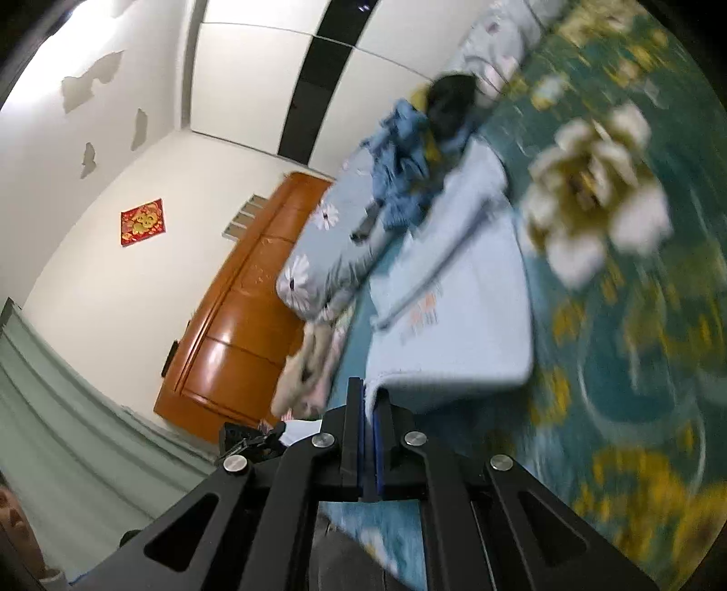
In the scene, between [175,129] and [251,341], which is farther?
[175,129]

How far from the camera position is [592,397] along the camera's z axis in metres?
0.10

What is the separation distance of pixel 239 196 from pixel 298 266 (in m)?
1.03

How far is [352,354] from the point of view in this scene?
25.85 inches

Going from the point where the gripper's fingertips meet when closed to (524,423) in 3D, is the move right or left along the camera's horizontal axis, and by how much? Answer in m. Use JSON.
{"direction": "right", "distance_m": 0.102}

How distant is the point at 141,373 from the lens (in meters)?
1.04

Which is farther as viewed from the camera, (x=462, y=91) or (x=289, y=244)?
(x=289, y=244)

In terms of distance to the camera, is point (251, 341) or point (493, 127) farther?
point (251, 341)

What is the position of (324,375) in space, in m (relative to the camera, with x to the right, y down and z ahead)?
(-0.098, 0.161, 0.704)

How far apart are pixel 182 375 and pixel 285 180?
1.41 meters

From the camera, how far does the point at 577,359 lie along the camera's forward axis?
0.12m

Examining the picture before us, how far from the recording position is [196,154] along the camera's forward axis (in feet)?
5.61

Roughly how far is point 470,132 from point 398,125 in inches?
5.22

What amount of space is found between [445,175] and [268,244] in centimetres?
117.7

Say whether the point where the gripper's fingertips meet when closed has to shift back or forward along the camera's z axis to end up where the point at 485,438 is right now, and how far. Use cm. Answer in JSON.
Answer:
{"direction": "forward", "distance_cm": 4.2}

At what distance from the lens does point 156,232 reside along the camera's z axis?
1.37 meters

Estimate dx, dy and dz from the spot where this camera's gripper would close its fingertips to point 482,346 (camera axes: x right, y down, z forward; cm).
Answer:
(9.6, -0.9, 8.2)

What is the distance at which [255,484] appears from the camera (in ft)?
0.20

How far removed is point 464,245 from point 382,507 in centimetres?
31.1

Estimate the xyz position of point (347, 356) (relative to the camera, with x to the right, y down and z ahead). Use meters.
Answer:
(-0.038, 0.109, 0.691)

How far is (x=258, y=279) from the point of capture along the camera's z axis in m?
1.31

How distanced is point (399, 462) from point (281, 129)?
228.6cm

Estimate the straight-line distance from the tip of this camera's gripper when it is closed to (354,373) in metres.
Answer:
0.46

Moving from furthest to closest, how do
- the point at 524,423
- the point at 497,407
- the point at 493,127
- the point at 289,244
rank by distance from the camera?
the point at 289,244 → the point at 493,127 → the point at 497,407 → the point at 524,423

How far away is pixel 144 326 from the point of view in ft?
3.76

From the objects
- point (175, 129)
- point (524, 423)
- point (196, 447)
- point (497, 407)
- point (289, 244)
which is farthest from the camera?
point (175, 129)

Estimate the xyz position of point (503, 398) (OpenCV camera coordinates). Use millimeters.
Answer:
(100, 60, 173)
